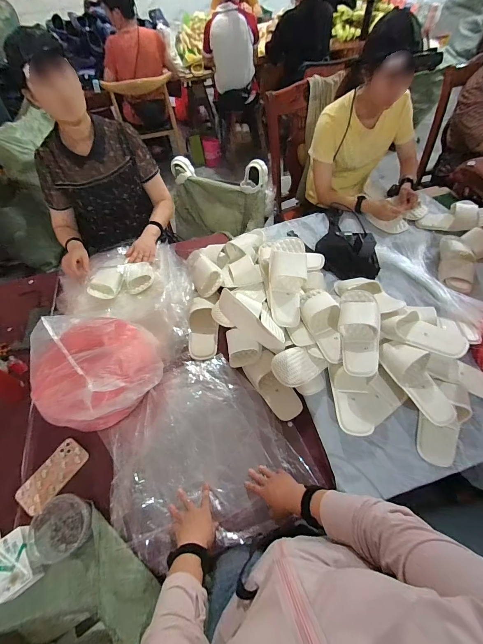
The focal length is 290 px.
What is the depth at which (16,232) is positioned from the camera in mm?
1732

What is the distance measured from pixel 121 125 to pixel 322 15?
5.103 feet

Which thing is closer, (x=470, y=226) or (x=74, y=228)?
(x=470, y=226)

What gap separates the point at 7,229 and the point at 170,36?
1.76 m

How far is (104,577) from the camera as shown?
56.3 centimetres

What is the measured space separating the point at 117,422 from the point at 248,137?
2246 millimetres

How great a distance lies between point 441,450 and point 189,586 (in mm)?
609

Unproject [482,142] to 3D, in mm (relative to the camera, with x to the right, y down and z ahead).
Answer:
(936, -698, 1113)

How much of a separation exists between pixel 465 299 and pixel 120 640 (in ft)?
3.71

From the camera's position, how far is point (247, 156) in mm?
2289

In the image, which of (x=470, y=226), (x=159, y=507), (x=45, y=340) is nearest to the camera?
(x=159, y=507)

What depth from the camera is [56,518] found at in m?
0.61

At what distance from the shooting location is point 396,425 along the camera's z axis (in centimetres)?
71.5

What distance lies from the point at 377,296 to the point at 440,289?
227 mm

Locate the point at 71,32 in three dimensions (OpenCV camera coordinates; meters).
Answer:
(-1.051, -1.792, 1.776)

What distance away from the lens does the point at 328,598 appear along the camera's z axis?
26.4 centimetres

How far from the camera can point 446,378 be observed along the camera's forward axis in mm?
722

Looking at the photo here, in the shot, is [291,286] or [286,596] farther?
[291,286]

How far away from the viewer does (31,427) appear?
749mm

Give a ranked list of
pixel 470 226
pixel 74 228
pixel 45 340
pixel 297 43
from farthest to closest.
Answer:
pixel 297 43 > pixel 74 228 > pixel 470 226 > pixel 45 340

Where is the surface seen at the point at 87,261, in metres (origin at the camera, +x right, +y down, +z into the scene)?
(-0.548, -0.215, 1.018)

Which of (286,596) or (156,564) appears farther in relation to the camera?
(156,564)

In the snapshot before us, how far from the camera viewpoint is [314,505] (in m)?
0.49
